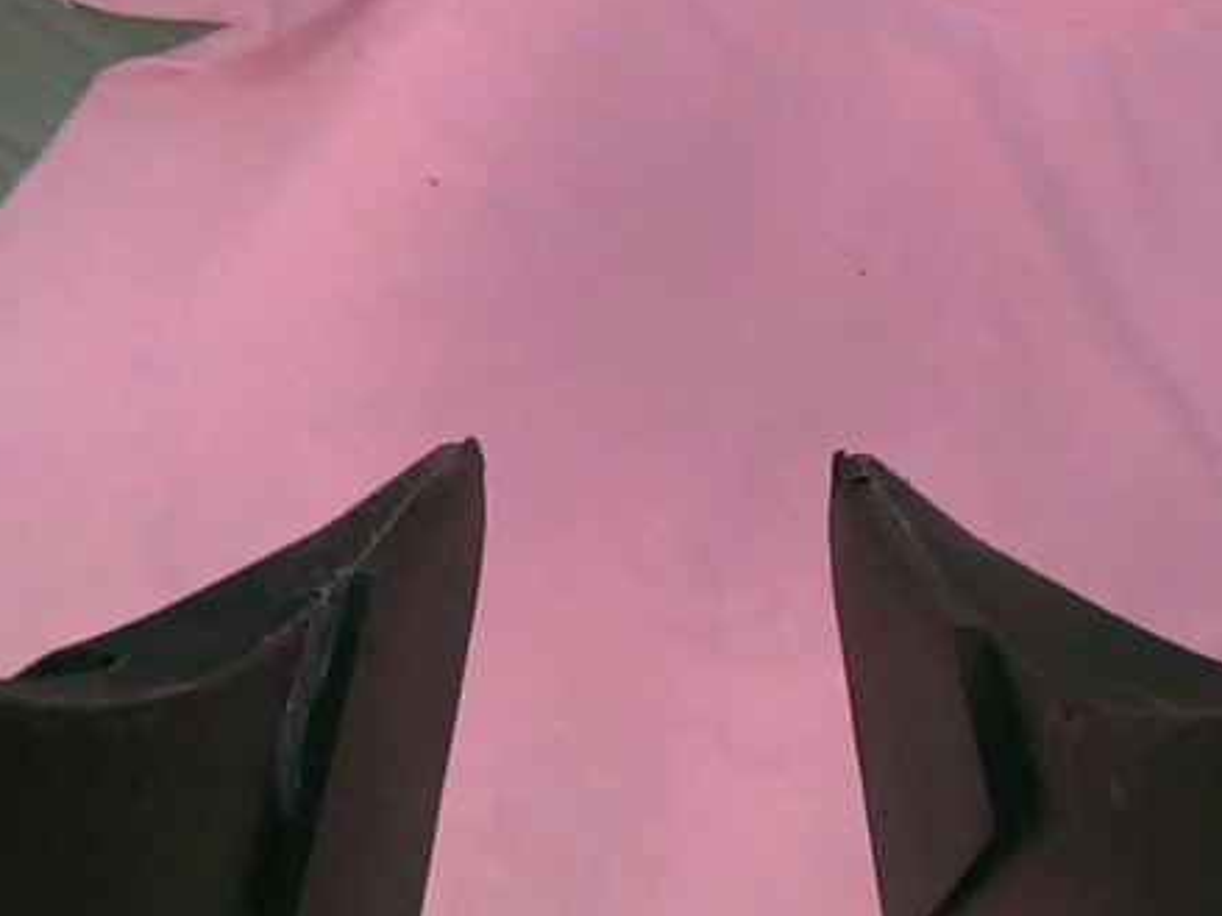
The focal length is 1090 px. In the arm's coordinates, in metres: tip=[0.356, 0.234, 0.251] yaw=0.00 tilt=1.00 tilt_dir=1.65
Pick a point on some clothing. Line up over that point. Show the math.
Clothing: at (669, 121)
Going straight down, the gripper lands at: (741, 474)
Error right in the image ≈ -0.026 m
Error up in the image ≈ 0.126 m
Image right, in the arm's axes = (cos(yaw), sin(yaw)) = (cos(0.00), sin(0.00)) = (1.000, 0.000)
Image up, in the arm's axes = (-sin(yaw), cos(yaw)) = (0.000, 1.000)
Move = error right × image right + error up × image up = -0.026 × (1.000, 0.000) + 0.126 × (0.000, 1.000) = (-0.026, 0.126) m
New position = tip + move = (0.356, 0.234) + (-0.026, 0.126) = (0.330, 0.360) m
Length of the move = √((-0.026)² + 0.126²) = 0.129 m
Lined up before the move (within 0.02 m)? 0.129 ≥ 0.02, so no
